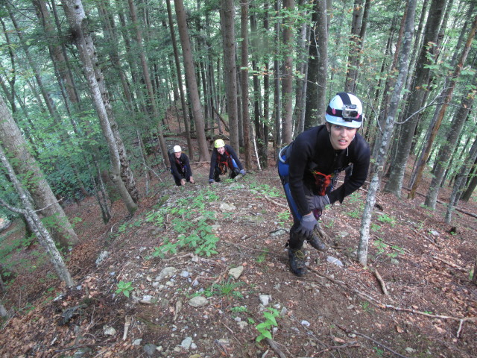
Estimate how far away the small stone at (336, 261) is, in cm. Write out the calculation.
Edge pixels: (326, 258), (343, 265)
Real size ≈ 31.0 cm
Size in the image = √((343 - 326)² + (265 - 258)²) = 18 px
Focal length ≈ 240 px
Distance = focal length · real size / size in the image = 240 · 31.0 / 18 = 413.3 cm
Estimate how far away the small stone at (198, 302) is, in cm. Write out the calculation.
Edge pixels: (188, 304), (207, 300)
Real size ≈ 27.4 cm
Size in the image = √((207 - 188)² + (304 - 300)²) = 19 px
Distance = focal length · real size / size in the image = 240 · 27.4 / 19 = 346.1 cm
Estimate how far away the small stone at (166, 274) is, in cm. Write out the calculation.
Edge pixels: (155, 277), (177, 269)
Real size ≈ 37.2 cm
Size in the image = √((177 - 155)² + (277 - 269)²) = 23 px
Distance = focal length · real size / size in the image = 240 · 37.2 / 23 = 388.2 cm
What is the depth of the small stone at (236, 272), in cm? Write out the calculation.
Edge pixels: (228, 271), (243, 271)
Real size ≈ 23.5 cm
Size in the image = 243 - 228 = 15 px
Distance = focal length · real size / size in the image = 240 · 23.5 / 15 = 376.0 cm
